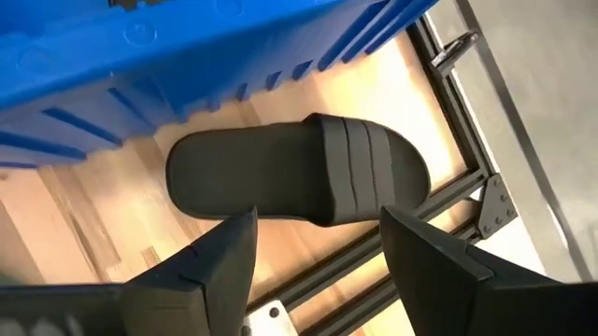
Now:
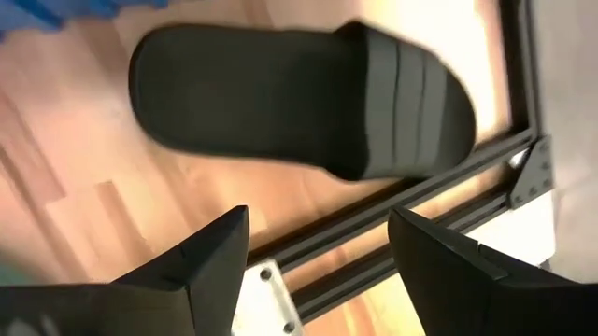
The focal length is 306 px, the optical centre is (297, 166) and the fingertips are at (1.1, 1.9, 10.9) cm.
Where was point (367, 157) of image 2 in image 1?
[334, 206]
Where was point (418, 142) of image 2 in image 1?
[375, 190]
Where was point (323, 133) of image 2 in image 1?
[302, 193]
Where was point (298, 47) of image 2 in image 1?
[278, 135]
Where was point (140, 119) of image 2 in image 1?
[173, 199]
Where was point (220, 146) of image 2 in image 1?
[230, 211]
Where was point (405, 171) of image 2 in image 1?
[367, 214]
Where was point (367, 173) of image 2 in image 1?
[336, 219]
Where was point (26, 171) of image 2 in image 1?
[94, 244]
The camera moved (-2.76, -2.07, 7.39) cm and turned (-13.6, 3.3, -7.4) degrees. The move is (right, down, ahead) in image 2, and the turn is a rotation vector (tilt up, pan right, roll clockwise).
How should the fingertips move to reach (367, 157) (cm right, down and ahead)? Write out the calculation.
In image 1: (334, 206)
Lens distortion: small
Corrected for the turn = (334, 206) rotated by (13.6, -3.3, 7.4) degrees = (315, 136)
Parallax in x = 315 - 367 = -52 px
Pixels from centre = 315 - 297 = 18 px
Depth = (focal length · move right - pixels from centre · move ahead) / parallax = (306 · (-2.76) - 18 · 7.39) / (-52) = (-844.56 - 133.02) / (-52) = -977.58 / (-52) = 18.8 cm
Right of the camera = (x - centre x) · depth / focal length = (367 - 297) · 18.8 / 306 = 4.3 cm
Down from the camera = (y - centre y) · depth / focal length = (157 - 166) · 18.8 / 306 = -0.6 cm
From the fingertips = (right, down, depth) - fingertips = (4.3, -0.6, 18.8) - (1.1, 1.9, 10.9) = (3.2, -2.5, 7.9) cm
Would the fingertips close on that exact spot? no
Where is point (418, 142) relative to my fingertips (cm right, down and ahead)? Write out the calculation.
In image 1: (375, 190)
Lens distortion: small
Corrected for the turn = (375, 190) rotated by (13.6, -3.3, 7.4) degrees = (358, 126)
Parallax in x = 358 - 418 = -60 px
Pixels from centre = 358 - 297 = 61 px
Depth = (focal length · move right - pixels from centre · move ahead) / parallax = (306 · (-2.76) - 61 · 7.39) / (-60) = (-844.56 - 450.79) / (-60) = -1295.35 / (-60) = 21.6 cm
Right of the camera = (x - centre x) · depth / focal length = (418 - 297) · 21.6 / 306 = 8.5 cm
Down from the camera = (y - centre y) · depth / focal length = (142 - 166) · 21.6 / 306 = -1.7 cm
From the fingertips = (right, down, depth) - fingertips = (8.5, -1.7, 21.6) - (1.1, 1.9, 10.9) = (7.4, -3.6, 10.7) cm
Would the fingertips close on that exact spot? no
